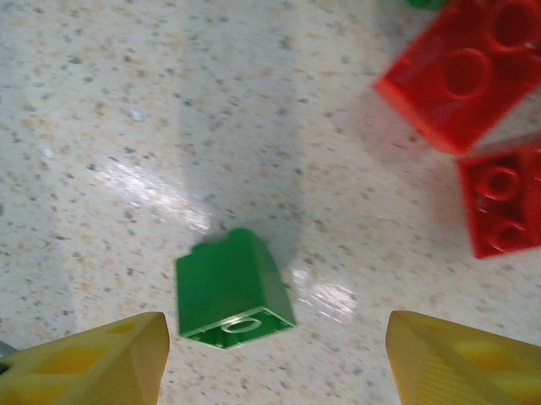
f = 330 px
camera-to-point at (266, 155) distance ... 4.7 inches.
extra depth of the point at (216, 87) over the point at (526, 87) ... 1.2 inches.
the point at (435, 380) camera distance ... 2.7 inches.
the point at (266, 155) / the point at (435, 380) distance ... 3.3 inches.
